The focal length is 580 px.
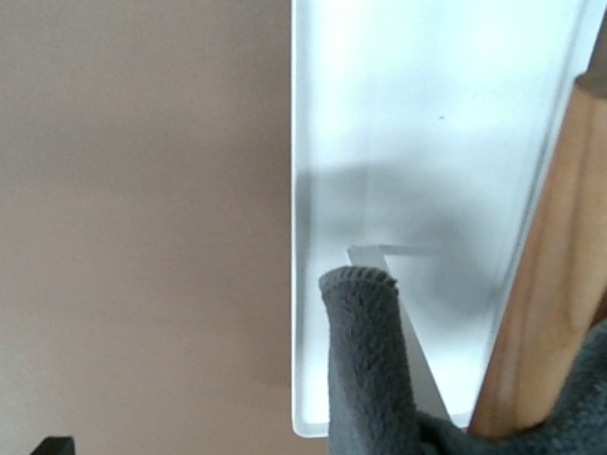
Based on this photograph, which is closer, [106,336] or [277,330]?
[277,330]

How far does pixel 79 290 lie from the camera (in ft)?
1.104

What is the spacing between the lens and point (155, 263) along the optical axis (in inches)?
12.27

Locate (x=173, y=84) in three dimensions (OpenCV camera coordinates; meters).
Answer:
(-0.057, -0.062, 0.252)

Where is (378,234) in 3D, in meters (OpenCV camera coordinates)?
(0.035, 0.003, 0.270)

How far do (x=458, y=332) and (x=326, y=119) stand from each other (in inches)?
5.00

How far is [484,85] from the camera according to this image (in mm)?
222

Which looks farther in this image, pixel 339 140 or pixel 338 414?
pixel 339 140

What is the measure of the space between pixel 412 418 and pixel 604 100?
0.079 metres

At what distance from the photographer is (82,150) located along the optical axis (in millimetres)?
281

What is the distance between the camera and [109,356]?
0.363m

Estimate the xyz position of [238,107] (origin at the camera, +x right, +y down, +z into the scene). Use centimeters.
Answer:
(-2.8, -5.2, 25.2)

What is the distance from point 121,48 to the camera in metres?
0.248

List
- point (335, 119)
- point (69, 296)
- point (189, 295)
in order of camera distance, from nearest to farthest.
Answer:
1. point (335, 119)
2. point (189, 295)
3. point (69, 296)

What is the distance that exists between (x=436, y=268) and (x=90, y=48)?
0.185 metres

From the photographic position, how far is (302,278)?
29.4 cm

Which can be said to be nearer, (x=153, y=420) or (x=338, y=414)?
(x=338, y=414)

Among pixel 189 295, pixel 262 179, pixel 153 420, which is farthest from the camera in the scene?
pixel 153 420

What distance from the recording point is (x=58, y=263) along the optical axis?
1.074 feet

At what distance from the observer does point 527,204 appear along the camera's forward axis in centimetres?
24.3

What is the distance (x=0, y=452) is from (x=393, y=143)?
0.429 m

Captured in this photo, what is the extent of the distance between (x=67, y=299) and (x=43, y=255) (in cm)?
3.3

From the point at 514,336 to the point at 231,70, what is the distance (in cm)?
16.4
